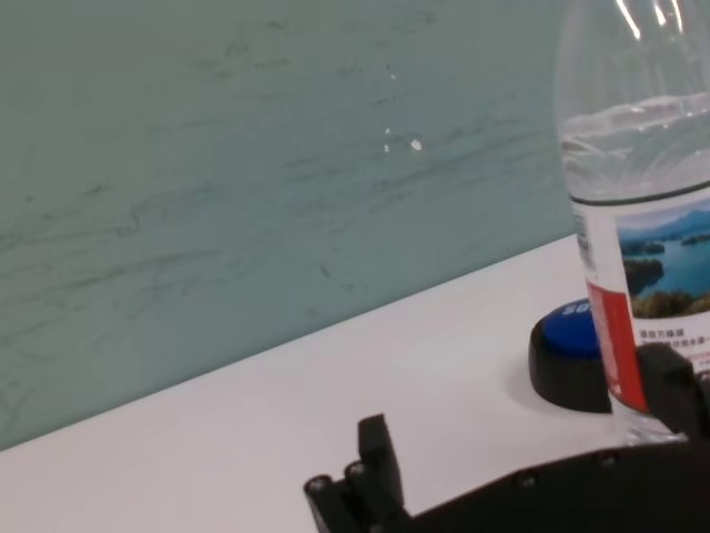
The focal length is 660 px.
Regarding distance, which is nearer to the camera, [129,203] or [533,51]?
[129,203]

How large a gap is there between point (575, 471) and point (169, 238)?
0.42 m

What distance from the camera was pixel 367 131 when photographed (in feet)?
1.78

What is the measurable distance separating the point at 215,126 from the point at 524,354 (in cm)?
27.9

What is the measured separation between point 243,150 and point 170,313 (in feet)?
0.46

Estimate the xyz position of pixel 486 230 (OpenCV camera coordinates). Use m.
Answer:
(0.110, -0.043, 0.596)

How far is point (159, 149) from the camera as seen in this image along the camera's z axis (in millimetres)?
493

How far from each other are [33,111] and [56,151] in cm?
2.9

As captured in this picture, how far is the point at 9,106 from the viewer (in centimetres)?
45.6

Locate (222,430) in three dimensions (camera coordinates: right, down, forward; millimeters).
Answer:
(-93, 99, 439)

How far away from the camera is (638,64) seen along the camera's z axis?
233 mm

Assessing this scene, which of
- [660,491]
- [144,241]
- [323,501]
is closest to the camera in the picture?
[660,491]

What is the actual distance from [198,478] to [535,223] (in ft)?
1.23

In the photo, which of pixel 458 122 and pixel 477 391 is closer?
pixel 477 391

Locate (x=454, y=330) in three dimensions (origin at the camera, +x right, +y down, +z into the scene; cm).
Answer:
(6.7, 3.8, 48.9)

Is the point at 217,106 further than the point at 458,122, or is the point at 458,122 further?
the point at 458,122

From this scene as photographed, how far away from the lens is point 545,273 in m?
0.55

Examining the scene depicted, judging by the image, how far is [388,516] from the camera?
151 millimetres

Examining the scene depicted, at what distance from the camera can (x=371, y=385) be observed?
17.38 inches

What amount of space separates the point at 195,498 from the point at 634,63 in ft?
0.99

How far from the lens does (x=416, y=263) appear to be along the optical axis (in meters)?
0.58

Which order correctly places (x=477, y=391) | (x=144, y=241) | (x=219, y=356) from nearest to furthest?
1. (x=477, y=391)
2. (x=144, y=241)
3. (x=219, y=356)

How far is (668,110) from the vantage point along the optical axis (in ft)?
0.75
